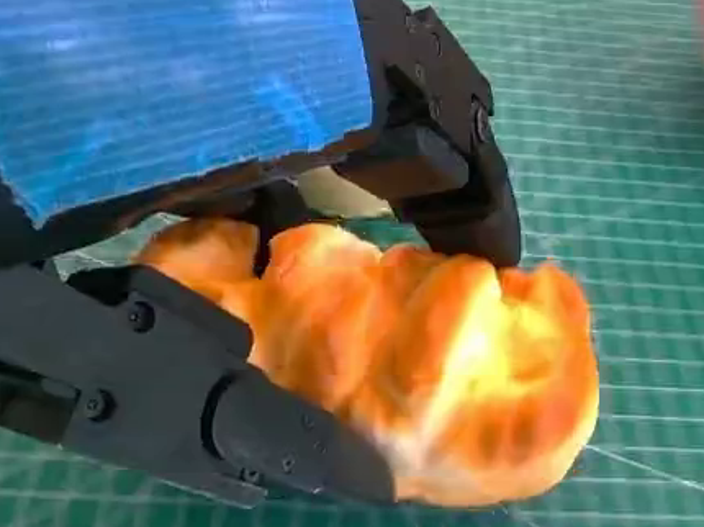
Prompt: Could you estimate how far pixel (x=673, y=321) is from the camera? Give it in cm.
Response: 20.0cm.

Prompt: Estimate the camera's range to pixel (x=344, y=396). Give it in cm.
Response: 12.8cm.

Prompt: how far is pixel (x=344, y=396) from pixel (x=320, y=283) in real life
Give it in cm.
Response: 2.4cm.

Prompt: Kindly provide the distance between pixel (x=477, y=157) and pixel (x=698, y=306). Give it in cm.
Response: 12.5cm.

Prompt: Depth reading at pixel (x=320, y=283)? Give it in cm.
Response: 13.6cm.

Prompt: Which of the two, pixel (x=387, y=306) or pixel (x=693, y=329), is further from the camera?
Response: Pixel (x=693, y=329).

